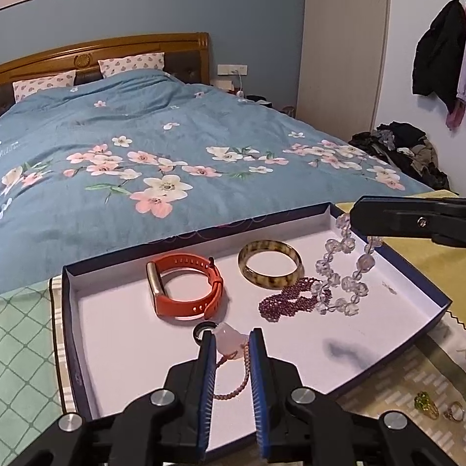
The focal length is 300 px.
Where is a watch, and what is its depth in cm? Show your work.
Pixel: (165, 307)
Edges: (148, 283), (223, 287)
Apparent span = √((223 − 148)² + (287 − 283)²) = 75 px
Real span ≈ 6.0 cm
Depth = focal length × real span ÷ apparent span = 300 × 6.0 ÷ 75 = 24.0 cm
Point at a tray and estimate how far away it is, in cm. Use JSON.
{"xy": [122, 349], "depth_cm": 21.1}
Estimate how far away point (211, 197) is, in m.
0.540
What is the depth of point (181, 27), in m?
1.691
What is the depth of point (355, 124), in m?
1.913
